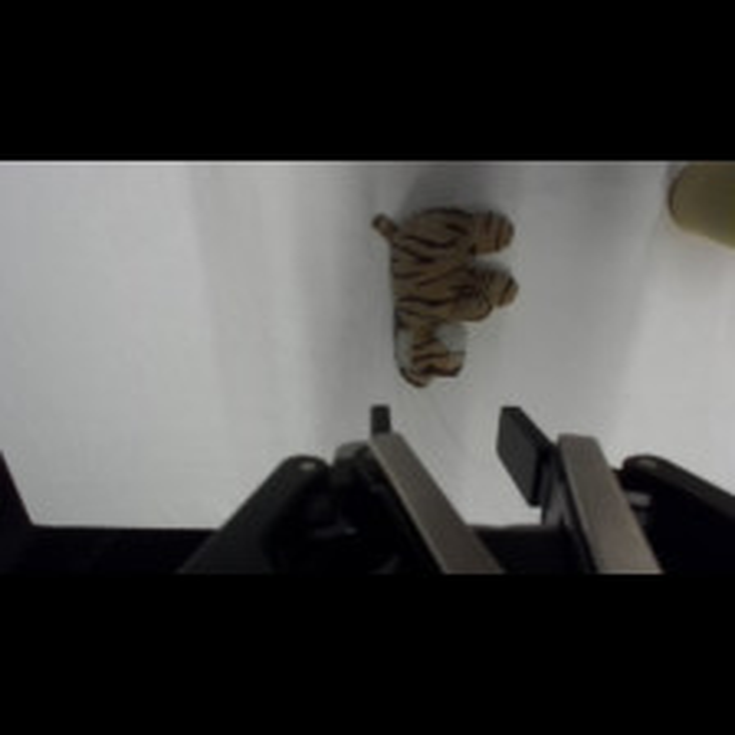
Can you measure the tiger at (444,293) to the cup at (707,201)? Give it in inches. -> Around 7.0 in
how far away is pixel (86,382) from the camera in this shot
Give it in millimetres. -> Around 391 mm
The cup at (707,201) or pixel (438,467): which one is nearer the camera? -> The cup at (707,201)
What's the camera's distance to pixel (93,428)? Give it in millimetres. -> Around 412 mm
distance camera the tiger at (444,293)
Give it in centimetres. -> Around 27.5 cm
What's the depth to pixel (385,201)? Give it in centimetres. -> Around 31.0 cm
